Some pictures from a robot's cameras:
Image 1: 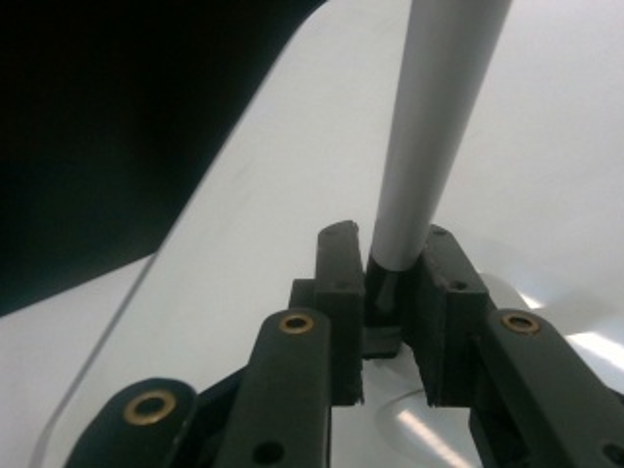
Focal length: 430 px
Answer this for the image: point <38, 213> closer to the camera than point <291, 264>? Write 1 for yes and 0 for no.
0
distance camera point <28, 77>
approximately 0.296 m
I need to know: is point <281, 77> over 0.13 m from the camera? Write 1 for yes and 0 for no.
1
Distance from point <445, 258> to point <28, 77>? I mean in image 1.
approximately 0.322 m
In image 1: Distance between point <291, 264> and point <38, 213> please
approximately 0.287 m
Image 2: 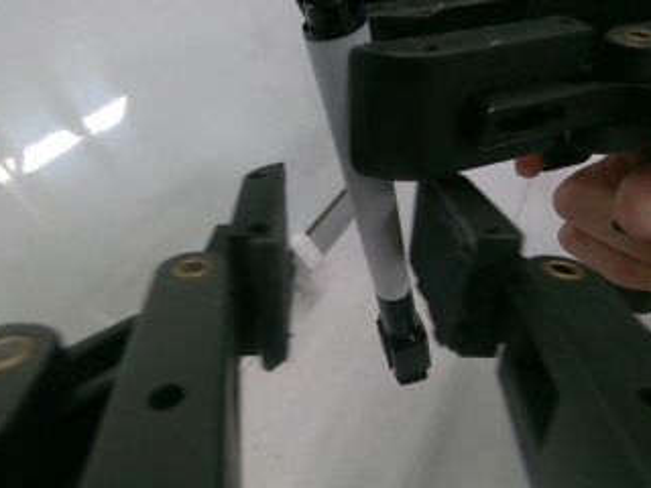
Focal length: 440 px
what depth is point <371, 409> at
approximately 0.223 m
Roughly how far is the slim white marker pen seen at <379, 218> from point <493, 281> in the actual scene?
approximately 0.033 m
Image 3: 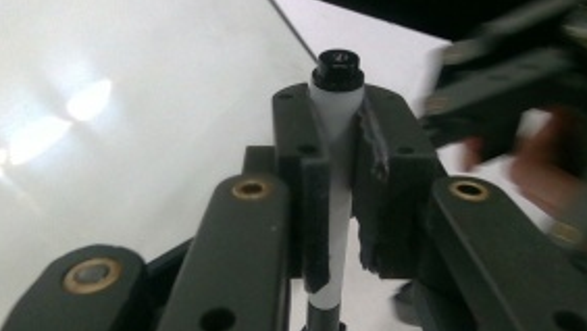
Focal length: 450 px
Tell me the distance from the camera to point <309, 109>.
approximately 0.103 m
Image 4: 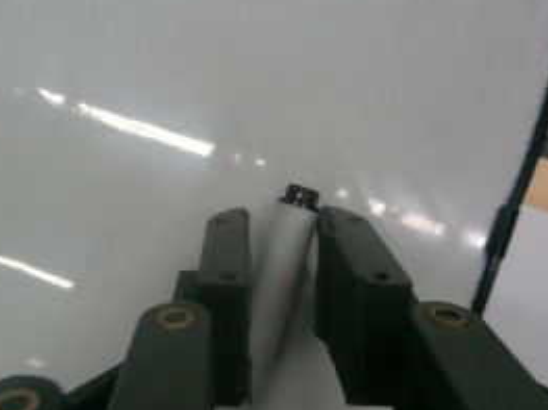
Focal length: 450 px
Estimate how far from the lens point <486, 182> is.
approximately 0.113 m
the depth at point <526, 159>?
approximately 0.114 m
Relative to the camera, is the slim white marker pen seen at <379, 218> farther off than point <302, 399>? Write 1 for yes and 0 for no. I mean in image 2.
0
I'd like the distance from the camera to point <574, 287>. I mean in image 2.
approximately 0.074 m
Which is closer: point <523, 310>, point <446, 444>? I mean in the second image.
point <523, 310>
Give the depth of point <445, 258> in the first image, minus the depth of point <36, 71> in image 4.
-0.032 m
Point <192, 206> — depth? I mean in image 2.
approximately 0.204 m
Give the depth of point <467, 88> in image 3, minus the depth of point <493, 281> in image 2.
0.073 m
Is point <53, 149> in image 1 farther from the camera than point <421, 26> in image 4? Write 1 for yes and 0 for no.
1
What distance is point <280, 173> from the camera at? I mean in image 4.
approximately 0.107 m
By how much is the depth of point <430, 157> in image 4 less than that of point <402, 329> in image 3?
0.125 m
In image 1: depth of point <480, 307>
approximately 0.072 m
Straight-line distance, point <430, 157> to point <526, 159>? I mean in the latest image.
approximately 0.023 m
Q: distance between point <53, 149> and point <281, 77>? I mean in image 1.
approximately 0.209 m
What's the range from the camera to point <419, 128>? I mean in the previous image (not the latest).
approximately 0.095 m
